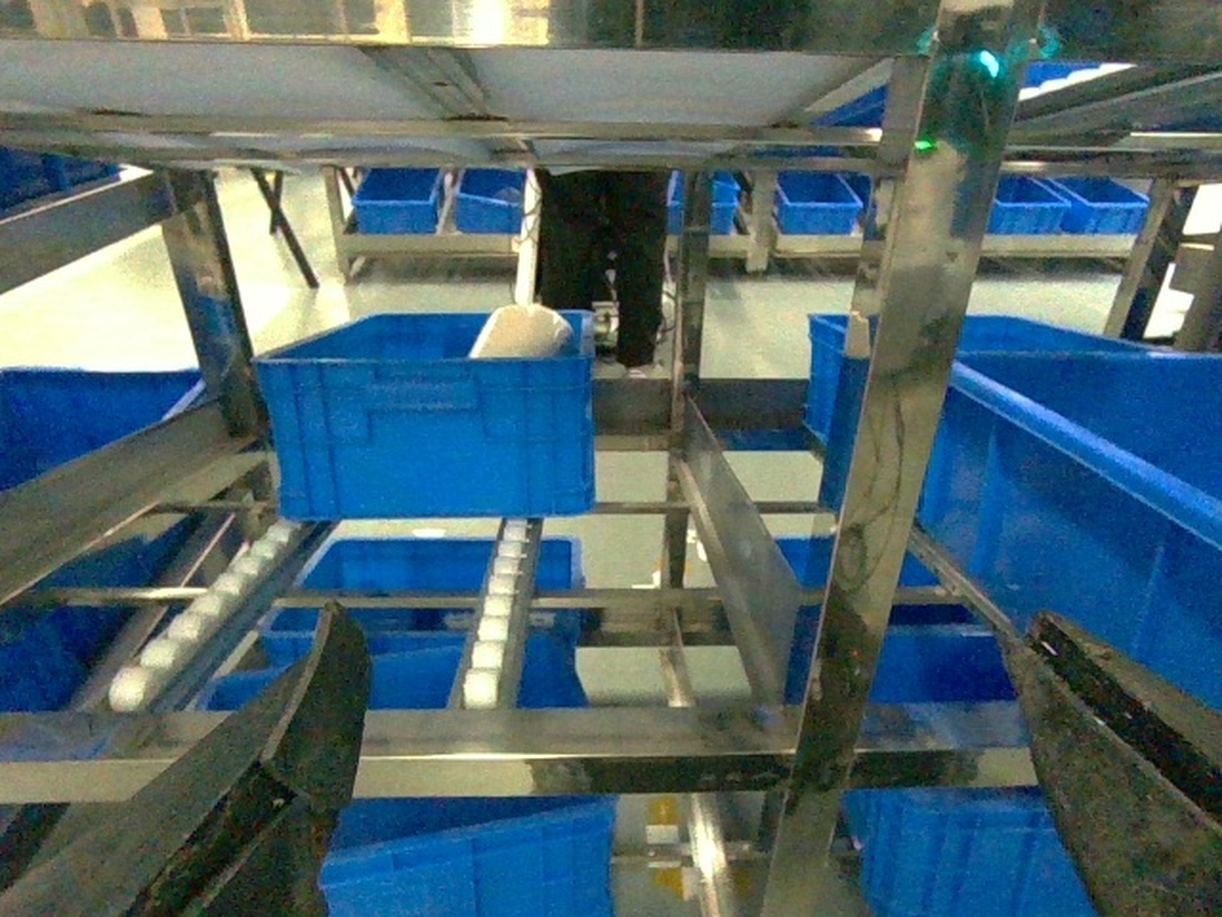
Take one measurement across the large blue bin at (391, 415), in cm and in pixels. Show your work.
Real span: about 30.3 cm
Edges: (272, 417), (591, 414)
Span in pixels = sqrt((591 - 272)^2 + (417 - 414)^2) = 319 px
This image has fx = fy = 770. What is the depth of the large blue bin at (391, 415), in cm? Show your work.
Distance = focal length * real span / span in pixels = 770 * 30.3 / 319 = 73.1 cm
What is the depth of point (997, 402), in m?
0.579
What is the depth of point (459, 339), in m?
1.095
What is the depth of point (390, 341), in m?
1.100
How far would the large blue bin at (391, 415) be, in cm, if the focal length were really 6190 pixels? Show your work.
Distance = focal length * real span / span in pixels = 6190 * 30.3 / 319 = 588.0 cm
